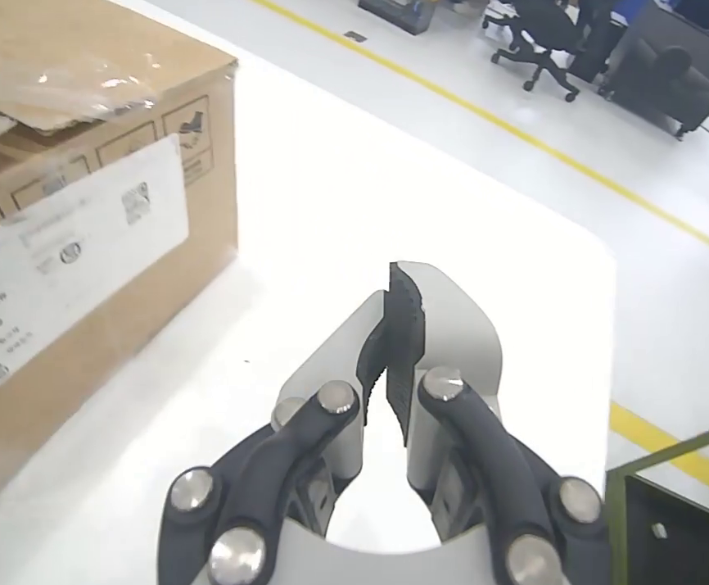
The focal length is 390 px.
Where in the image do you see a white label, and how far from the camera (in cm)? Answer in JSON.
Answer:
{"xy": [47, 254], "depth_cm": 18.7}

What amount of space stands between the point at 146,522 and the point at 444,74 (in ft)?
8.544

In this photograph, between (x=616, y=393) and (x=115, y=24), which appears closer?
(x=115, y=24)

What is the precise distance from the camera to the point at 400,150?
0.519 meters

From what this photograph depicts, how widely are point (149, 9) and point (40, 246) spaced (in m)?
0.621

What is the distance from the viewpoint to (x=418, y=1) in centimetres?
246.6

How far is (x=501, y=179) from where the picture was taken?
1.771 m

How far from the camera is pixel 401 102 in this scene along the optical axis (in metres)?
1.976

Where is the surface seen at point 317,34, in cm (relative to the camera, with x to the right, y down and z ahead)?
(-22.9, -145.2, 221.3)

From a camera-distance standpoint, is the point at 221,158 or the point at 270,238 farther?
the point at 270,238

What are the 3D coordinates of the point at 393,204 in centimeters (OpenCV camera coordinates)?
(3.9, -9.8, 44.7)

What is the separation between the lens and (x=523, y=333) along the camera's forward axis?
1.231 feet

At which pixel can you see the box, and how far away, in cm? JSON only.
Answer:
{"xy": [24, 201], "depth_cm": 16.6}

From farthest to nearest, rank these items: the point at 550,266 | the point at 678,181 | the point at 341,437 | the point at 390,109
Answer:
the point at 678,181, the point at 390,109, the point at 550,266, the point at 341,437

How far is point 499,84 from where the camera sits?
95.78 inches

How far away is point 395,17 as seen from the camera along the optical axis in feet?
8.428

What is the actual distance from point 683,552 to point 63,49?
49.84 inches

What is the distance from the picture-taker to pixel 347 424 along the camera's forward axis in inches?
3.22

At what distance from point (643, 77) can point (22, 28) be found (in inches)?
145.58
